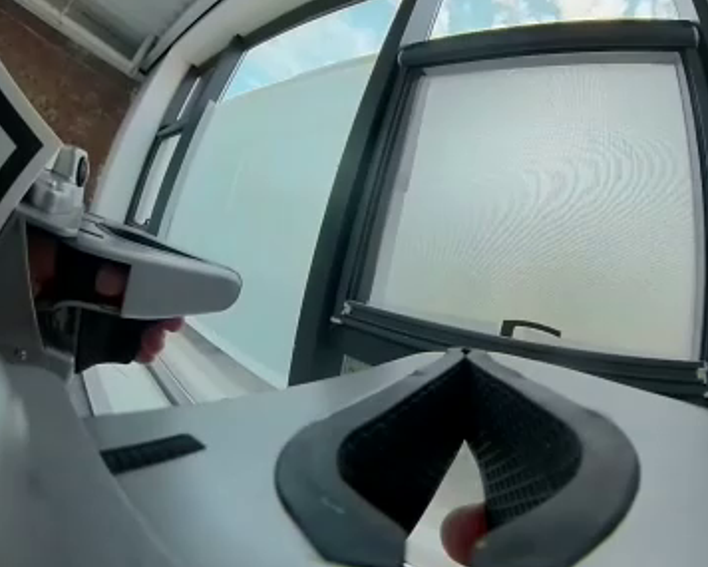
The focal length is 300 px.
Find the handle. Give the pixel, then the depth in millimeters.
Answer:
(516,323), 558 millimeters

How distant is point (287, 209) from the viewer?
1096 mm

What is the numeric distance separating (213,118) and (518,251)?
2025mm

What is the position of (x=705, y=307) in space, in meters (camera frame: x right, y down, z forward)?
(0.587, 0.093, 0.302)

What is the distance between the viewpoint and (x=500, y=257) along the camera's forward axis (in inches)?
24.06

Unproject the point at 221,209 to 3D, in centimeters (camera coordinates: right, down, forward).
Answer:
(-64.2, -32.0, 145.3)

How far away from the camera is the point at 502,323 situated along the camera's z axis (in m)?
0.60

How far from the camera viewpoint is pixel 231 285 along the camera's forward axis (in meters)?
0.17

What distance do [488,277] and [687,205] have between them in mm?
473

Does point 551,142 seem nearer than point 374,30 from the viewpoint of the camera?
Yes

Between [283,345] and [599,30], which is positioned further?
[283,345]

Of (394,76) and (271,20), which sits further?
(271,20)

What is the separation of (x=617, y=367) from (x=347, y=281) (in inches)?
24.58

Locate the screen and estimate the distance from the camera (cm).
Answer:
[549,199], 54.1 cm

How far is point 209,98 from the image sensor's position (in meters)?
1.87

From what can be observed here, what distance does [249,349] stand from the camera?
1.17 meters

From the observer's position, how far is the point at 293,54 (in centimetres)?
137.5

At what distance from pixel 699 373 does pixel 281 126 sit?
1544 mm

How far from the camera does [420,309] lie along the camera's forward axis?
0.73m
